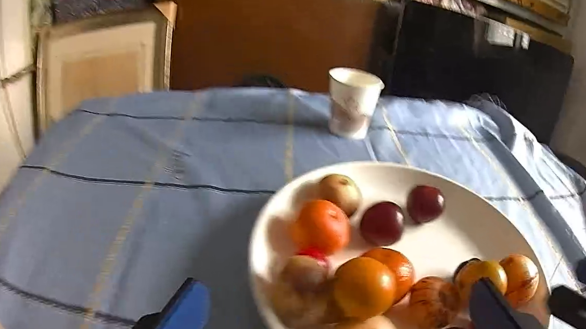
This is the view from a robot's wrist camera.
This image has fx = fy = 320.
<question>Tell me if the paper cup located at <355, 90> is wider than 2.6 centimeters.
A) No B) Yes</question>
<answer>B)</answer>
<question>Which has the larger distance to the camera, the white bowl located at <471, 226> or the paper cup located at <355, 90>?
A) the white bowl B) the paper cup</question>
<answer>B)</answer>
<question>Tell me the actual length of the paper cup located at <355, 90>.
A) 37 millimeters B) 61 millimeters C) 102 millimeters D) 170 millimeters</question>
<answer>C)</answer>
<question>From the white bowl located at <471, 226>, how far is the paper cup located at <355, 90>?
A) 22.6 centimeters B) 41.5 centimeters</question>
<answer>A)</answer>
